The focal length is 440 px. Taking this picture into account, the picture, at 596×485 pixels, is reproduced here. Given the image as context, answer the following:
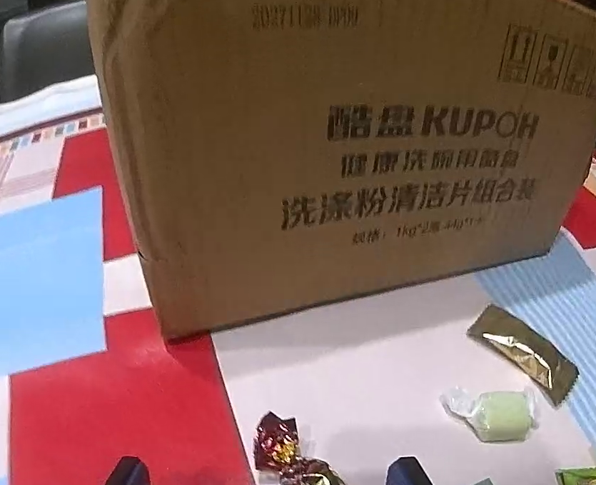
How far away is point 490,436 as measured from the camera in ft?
0.489

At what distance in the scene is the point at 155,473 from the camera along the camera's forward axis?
0.442 feet

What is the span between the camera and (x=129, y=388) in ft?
0.531

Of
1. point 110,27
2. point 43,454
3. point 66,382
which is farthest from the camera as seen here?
point 66,382

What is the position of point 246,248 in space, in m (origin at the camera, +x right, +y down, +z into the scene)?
(-0.019, 0.002, 0.162)

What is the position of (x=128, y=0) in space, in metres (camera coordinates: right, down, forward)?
(-0.042, -0.067, 0.098)

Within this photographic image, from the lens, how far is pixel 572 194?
0.705 ft

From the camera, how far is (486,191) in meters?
0.189

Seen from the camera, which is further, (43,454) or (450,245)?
(450,245)

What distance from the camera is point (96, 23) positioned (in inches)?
3.99

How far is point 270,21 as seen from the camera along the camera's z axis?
116 mm

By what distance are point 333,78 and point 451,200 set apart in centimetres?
8.2

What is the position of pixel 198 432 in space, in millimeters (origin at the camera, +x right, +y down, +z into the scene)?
(-37, 70, 149)

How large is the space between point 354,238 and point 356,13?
9.0cm

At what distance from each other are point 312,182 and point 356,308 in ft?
0.244

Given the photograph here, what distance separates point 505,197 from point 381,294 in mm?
79

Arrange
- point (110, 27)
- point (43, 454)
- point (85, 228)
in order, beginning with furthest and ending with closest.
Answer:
point (85, 228), point (43, 454), point (110, 27)

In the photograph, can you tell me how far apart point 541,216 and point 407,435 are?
5.66 inches

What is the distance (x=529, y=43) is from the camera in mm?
145

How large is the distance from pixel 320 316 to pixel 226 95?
111 millimetres

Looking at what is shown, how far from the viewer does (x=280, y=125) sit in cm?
13.7

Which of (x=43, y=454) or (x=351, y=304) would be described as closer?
(x=43, y=454)
